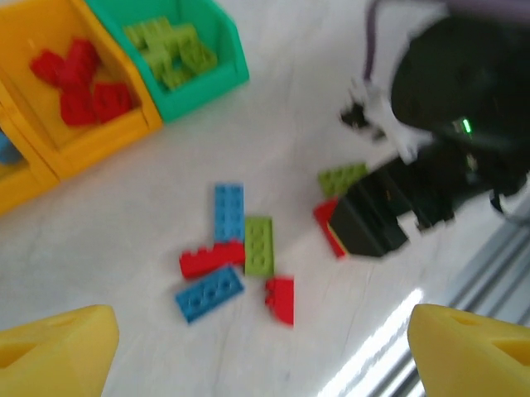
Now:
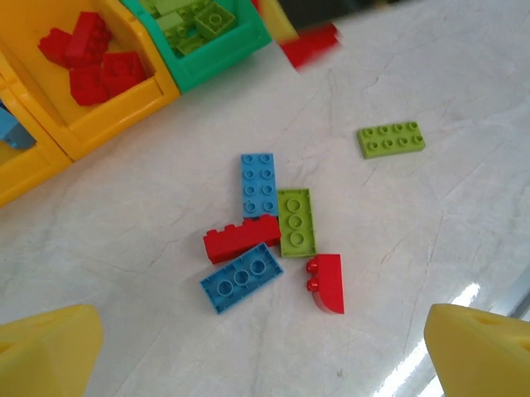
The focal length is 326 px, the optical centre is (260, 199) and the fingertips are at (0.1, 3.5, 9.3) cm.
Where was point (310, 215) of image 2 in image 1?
[272, 240]
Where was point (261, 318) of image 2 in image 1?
[224, 328]
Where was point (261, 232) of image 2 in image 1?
[229, 255]
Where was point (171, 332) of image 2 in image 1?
[146, 338]
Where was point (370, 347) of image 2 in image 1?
[314, 354]
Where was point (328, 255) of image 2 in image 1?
[284, 278]
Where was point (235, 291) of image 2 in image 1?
[204, 304]
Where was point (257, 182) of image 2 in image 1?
[228, 210]
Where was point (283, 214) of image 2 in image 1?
[249, 238]
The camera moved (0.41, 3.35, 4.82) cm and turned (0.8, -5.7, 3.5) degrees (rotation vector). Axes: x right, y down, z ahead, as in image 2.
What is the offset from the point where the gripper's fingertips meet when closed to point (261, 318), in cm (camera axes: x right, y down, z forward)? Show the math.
Same point in image 1: (224, 328)
Lens distortion: small
With the camera's turn undone = (224, 328) rotated by (-0.8, 5.7, -3.5) degrees = (265, 334)
Parallax in y = 334 - 318 = 16 px
Pixels from centre = 334 - 199 = 135 px
Depth = (focal length * move down - pixels from centre * move ahead) / parallax = (326 * 3.35 - 135 * 4.82) / 16 = (1092.1 - 650.7) / 16 = 441.4 / 16 = 27.6 cm
Right of the camera = (x - centre x) * depth / focal length = (261 - 260) * 27.6 / 326 = 0.1 cm
Down from the camera = (y - centre y) * depth / focal length = (318 - 199) * 27.6 / 326 = 10.1 cm
From the fingertips = (right, down, depth) - fingertips = (0.1, 10.1, 27.6) - (0.1, 3.5, 9.3) = (0.0, 6.6, 18.3) cm
Between the fingers? no
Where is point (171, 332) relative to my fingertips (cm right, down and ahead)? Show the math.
Same point in image 1: (146, 338)
Lens distortion: small
With the camera's turn undone = (146, 338) rotated by (-0.8, 5.7, -3.5) degrees = (189, 345)
Parallax in x = 189 - 171 = 18 px
Pixels from centre = 189 - 260 = -71 px
Depth = (focal length * move right - pixels from centre * move ahead) / parallax = (326 * 0.41 - (-71) * 4.82) / 18 = (133.66 - (-342.22)) / 18 = 475.88 / 18 = 26.4 cm
Right of the camera = (x - centre x) * depth / focal length = (171 - 260) * 26.4 / 326 = -7.2 cm
Down from the camera = (y - centre y) * depth / focal length = (332 - 199) * 26.4 / 326 = 10.8 cm
From the fingertips = (right, down, depth) - fingertips = (-7.2, 10.8, 26.4) - (0.1, 3.5, 9.3) = (-7.3, 7.3, 17.1) cm
Between the fingers? no
